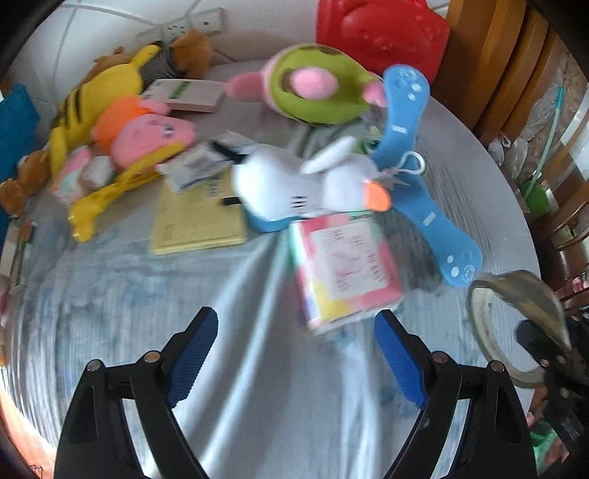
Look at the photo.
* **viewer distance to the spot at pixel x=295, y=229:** 18 cm
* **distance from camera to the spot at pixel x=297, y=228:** 18 cm
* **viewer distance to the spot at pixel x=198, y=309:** 19 cm
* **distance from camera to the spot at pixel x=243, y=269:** 20 cm
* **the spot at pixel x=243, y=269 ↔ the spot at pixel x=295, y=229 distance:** 6 cm
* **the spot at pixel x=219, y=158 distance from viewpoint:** 23 cm
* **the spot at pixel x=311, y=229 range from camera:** 17 cm
